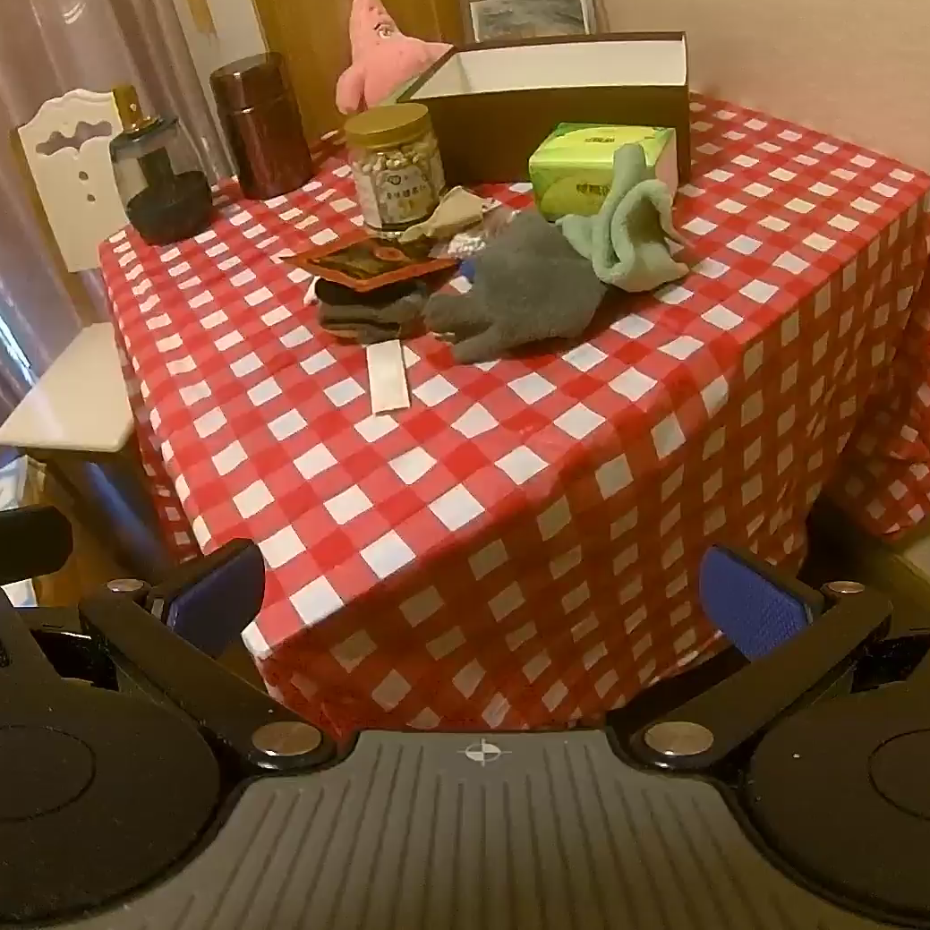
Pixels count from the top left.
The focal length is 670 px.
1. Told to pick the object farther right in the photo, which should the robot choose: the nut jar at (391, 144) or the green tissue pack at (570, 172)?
The green tissue pack.
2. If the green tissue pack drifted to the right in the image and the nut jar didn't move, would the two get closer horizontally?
No.
